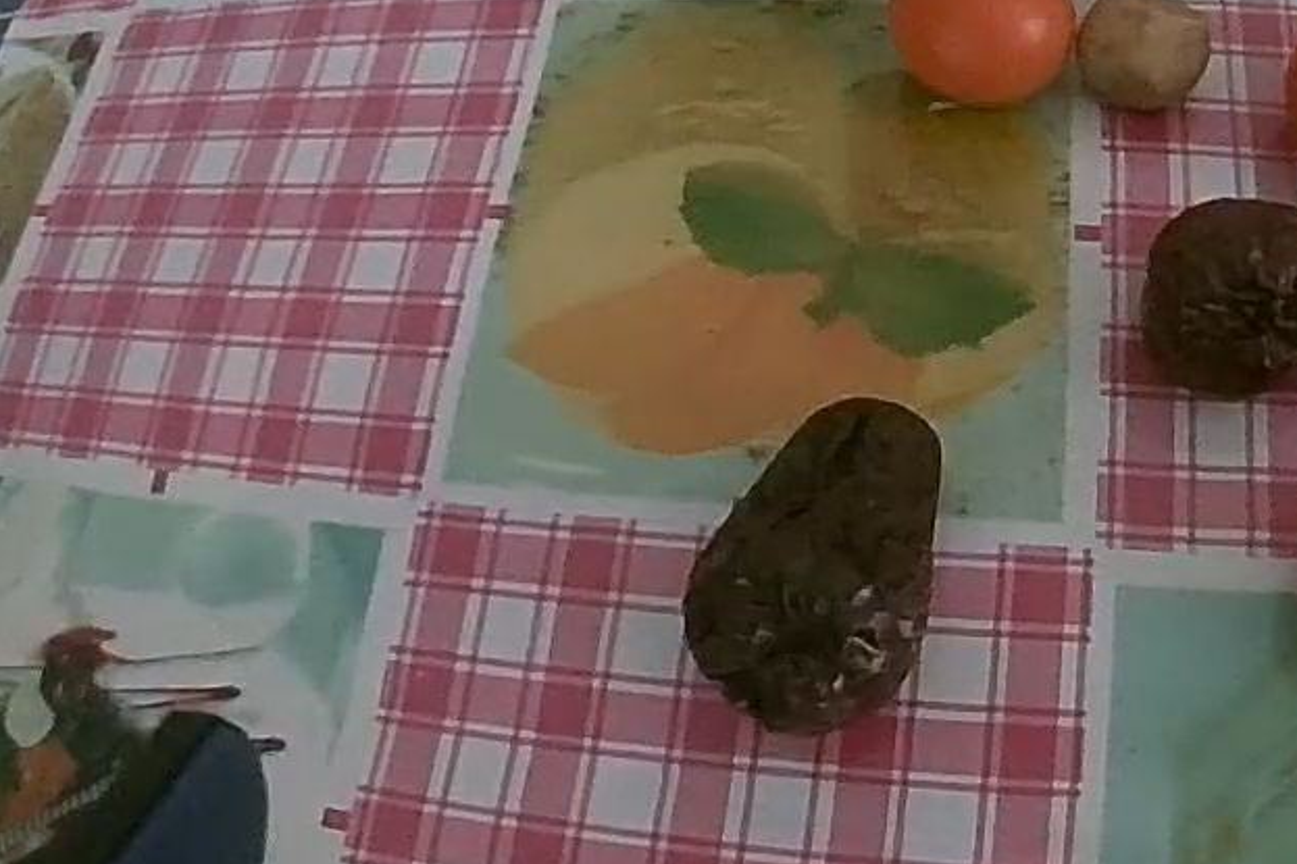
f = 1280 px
Scanning the image right to left, which of the dark wrinkled avocado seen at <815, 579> or the small brown fruit seen at <1150, 44> would the arm reach last? the dark wrinkled avocado
If a laser dot intended for the dark wrinkled avocado fell on the small brown fruit seen at <1150, 44>, would the dot be off to the right or left of where it should be? right
Once the picture is rotated 180 degrees, which would have the larger top-origin y pixel value, the dark wrinkled avocado or the small brown fruit seen at <1150, 44>? the small brown fruit
